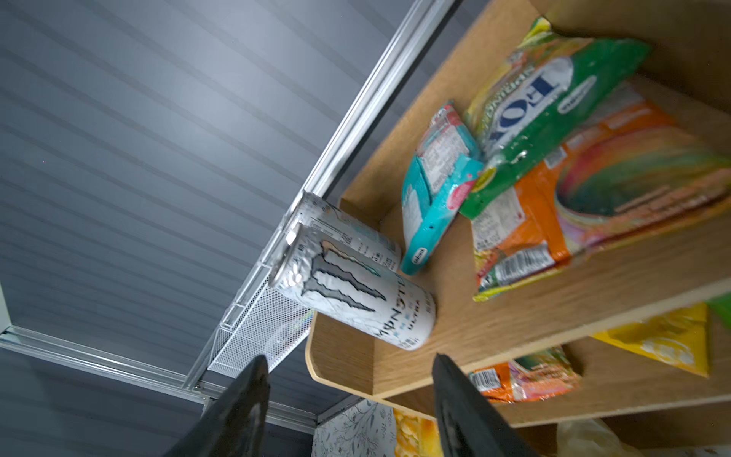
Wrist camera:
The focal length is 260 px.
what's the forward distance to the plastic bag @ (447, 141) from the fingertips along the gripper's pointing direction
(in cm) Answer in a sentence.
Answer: Along the tool axis, the plastic bag @ (447, 141) sits beyond the tool tip by 20.6 centimetres.
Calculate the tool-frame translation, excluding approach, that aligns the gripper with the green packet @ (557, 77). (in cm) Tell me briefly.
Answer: Move 14.1 centimetres right and 9.2 centimetres up.
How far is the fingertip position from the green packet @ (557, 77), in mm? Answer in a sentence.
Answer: The gap from the gripper tips to the green packet @ (557, 77) is around 215 millimetres.
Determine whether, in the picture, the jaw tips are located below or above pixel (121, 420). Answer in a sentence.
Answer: In the picture, the jaw tips are above pixel (121, 420).
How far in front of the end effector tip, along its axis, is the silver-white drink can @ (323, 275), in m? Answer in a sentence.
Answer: Along where the gripper points, the separation between its tips and the silver-white drink can @ (323, 275) is 0.095 metres.
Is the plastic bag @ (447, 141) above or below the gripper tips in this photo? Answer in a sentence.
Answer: In the photo, the plastic bag @ (447, 141) is above the gripper tips.
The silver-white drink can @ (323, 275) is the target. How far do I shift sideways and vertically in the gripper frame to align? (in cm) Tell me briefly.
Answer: Move the gripper 1.9 centimetres left and 3.2 centimetres down.
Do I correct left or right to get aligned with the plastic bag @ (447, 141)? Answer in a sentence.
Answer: To bring the tool in line with the plastic bag @ (447, 141), nudge it right.
